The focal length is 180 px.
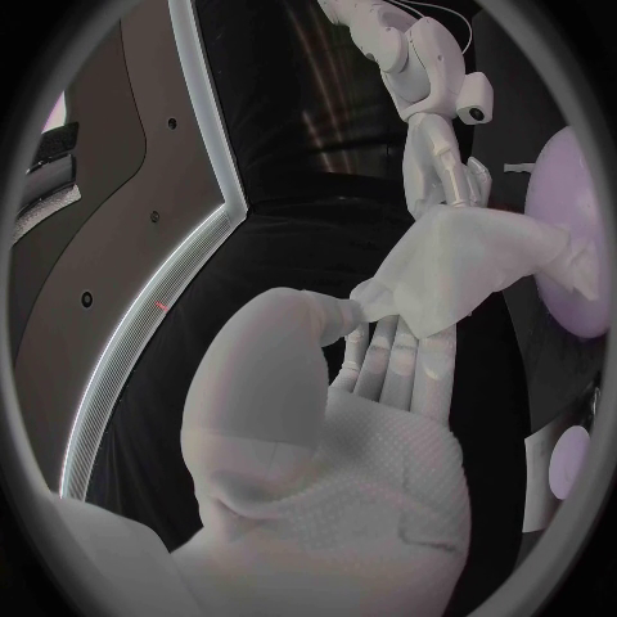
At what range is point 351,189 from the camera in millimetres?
1144

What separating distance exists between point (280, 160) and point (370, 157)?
2.347 feet

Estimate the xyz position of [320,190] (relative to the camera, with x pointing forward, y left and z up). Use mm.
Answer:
(1249, -70, 738)

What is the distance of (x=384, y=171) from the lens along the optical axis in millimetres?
979

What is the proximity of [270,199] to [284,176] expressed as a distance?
0.815ft

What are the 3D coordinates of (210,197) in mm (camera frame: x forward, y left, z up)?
(1312, 907, 811)

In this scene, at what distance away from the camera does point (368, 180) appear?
3.481 ft

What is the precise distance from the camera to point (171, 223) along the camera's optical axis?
1085mm

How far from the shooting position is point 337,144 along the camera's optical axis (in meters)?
1.008

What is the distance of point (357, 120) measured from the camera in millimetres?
852

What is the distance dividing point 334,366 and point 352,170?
107.0 cm

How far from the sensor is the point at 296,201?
1.383 metres

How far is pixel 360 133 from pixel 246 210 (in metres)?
1.204

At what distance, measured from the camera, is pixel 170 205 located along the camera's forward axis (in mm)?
1035

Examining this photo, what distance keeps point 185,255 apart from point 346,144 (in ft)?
4.602

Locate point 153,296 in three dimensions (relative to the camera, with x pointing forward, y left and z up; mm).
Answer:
(1060, 1237, 89)

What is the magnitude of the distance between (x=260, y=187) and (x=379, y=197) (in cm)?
106.0

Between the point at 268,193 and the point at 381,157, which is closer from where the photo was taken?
the point at 381,157

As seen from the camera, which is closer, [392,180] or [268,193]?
[392,180]

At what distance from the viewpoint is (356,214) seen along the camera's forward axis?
3.534 feet
